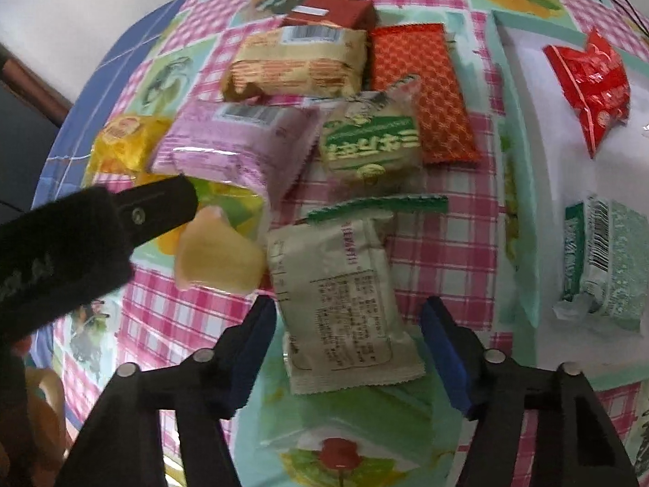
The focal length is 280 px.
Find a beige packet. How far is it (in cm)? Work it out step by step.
Location: (341, 297)
Edges: (281, 316), (395, 295)
Size in the image = √((395 - 281)² + (316 - 295)²) = 116 px
Physical size ≈ 4.8 cm
Depth = focal length · physical size / size in the image = 280 · 4.8 / 116 = 11.6 cm
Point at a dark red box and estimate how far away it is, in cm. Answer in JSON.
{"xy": [327, 12], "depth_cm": 17.0}
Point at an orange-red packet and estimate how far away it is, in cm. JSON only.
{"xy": [419, 90], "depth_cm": 13.8}
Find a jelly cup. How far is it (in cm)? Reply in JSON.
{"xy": [217, 255], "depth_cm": 11.8}
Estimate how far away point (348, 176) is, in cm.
12.6
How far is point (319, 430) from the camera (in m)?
0.113
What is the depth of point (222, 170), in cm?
14.2
